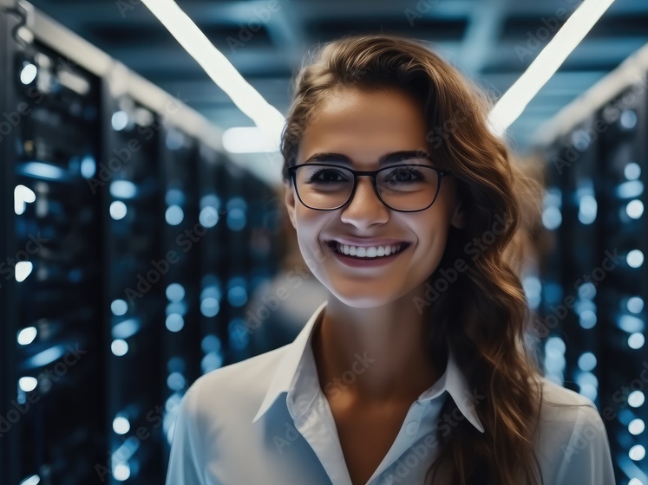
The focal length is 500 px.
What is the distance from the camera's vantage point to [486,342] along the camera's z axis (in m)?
1.16

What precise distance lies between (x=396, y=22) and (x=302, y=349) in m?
2.96

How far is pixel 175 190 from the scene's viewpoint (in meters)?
4.36

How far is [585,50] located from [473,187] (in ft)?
11.1

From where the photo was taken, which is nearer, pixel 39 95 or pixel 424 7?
pixel 39 95

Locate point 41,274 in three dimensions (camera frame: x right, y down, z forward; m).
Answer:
(-1.31, 0.15, 2.44)

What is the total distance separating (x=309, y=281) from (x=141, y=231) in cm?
139

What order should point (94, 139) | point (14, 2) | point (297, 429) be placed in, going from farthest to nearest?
point (94, 139)
point (14, 2)
point (297, 429)

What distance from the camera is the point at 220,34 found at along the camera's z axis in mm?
3737

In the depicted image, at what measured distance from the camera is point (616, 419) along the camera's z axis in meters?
3.36

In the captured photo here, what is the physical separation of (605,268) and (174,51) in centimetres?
378

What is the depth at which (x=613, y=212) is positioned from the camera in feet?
11.4

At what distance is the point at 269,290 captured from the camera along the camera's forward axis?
6.05 metres

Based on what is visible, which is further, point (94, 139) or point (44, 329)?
point (94, 139)

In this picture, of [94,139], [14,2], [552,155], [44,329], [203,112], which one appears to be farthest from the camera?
[203,112]

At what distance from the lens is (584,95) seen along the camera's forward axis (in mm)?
3965

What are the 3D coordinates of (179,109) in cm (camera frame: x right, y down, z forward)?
(-120, -112, 428)

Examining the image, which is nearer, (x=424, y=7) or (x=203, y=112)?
(x=424, y=7)

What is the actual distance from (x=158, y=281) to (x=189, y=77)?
188cm

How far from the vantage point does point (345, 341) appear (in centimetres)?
124

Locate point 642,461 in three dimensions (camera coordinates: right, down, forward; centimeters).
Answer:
(196, 135, 291)

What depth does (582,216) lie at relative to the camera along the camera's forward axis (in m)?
3.96

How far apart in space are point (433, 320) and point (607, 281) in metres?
2.99
